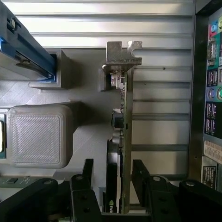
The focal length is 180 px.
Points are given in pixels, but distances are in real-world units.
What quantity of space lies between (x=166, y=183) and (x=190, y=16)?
207 millimetres

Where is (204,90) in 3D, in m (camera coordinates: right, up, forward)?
(0.106, 0.024, 0.215)

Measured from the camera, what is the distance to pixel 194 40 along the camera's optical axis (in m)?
0.21

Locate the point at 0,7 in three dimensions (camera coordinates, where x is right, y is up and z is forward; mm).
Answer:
(-46, 44, 73)

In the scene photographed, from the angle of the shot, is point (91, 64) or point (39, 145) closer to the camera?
point (39, 145)

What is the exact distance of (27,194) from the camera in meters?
0.08

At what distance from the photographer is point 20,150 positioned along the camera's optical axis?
77 millimetres

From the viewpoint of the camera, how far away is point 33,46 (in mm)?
119

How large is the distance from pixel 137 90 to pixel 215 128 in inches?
3.68

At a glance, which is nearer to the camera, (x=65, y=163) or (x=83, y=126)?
(x=65, y=163)

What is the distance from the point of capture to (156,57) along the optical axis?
22.7 centimetres

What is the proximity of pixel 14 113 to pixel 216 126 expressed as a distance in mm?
193

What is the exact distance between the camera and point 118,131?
15.0cm

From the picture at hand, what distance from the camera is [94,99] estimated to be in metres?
0.22

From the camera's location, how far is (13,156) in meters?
0.08

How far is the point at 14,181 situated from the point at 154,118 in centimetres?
18.4

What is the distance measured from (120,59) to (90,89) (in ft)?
0.41

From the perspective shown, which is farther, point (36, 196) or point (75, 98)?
point (75, 98)

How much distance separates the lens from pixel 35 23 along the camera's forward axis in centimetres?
21.5

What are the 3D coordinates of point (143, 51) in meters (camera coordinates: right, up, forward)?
(0.039, 0.072, 0.226)

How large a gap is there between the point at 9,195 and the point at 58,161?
18.6 cm
